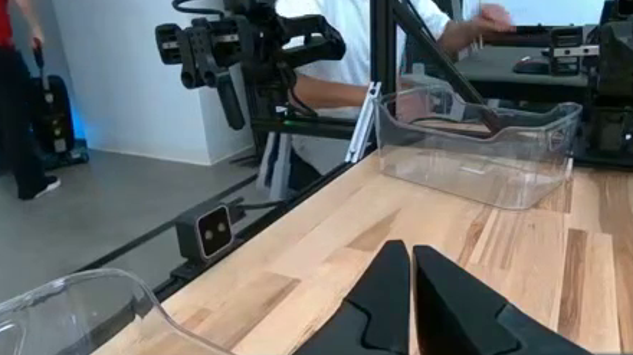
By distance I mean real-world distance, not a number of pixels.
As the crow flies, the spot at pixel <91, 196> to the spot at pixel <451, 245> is 277.3 centimeters.
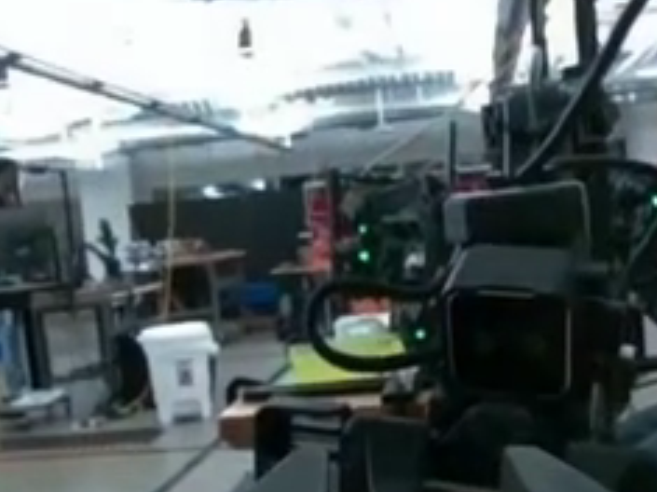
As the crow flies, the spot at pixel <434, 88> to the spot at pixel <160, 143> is 181.5 centimeters.
